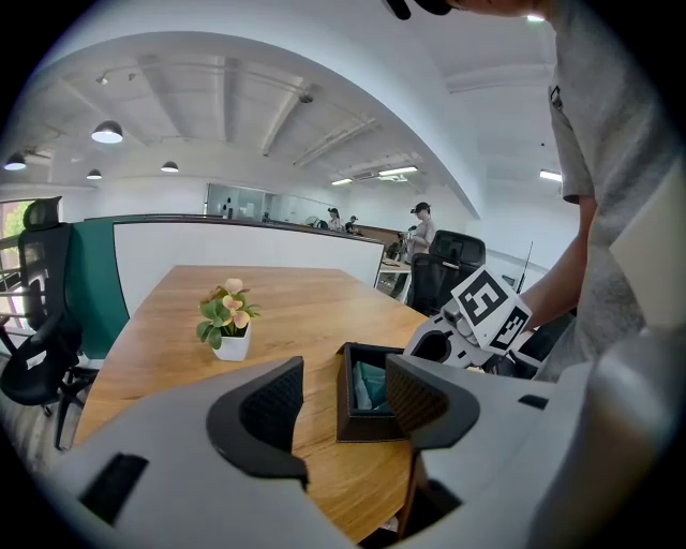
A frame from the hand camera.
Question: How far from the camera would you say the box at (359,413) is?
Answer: About 148 millimeters.

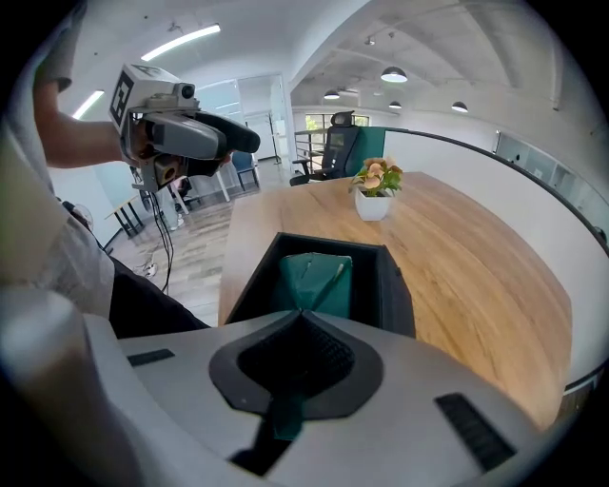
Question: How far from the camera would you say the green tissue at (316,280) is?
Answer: About 131 millimeters.

